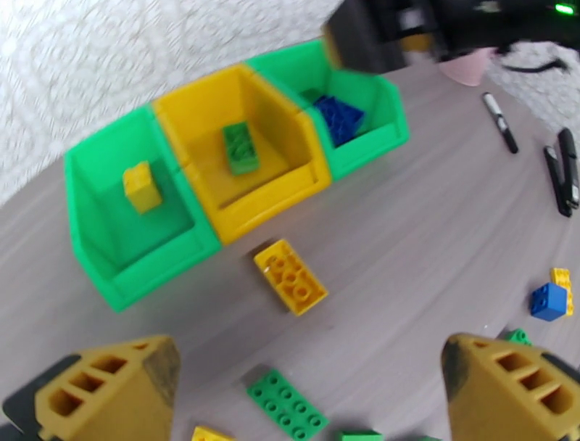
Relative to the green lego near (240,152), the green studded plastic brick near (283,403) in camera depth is closer.
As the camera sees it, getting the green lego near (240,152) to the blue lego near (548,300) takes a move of 329 mm right, 158 mm down and 95 mm back.
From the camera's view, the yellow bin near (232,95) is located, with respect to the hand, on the left.
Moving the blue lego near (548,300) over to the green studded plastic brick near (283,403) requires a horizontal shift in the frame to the left.
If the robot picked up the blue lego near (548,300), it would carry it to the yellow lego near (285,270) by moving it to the left in the frame.
